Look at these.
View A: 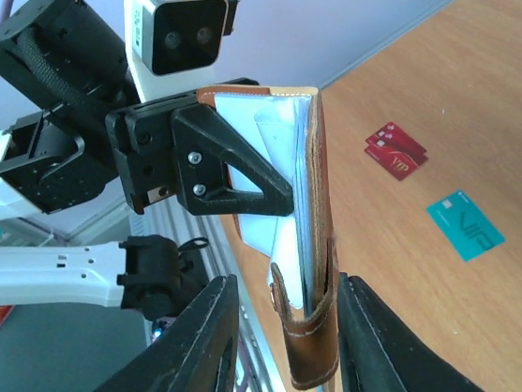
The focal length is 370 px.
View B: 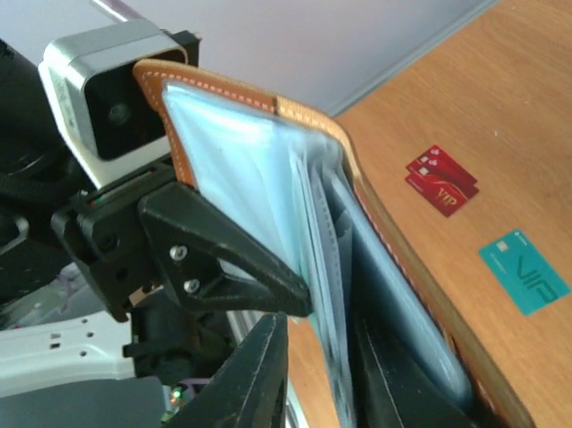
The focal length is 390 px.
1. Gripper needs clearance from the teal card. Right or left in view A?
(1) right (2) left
2
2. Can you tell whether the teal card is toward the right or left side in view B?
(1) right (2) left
1
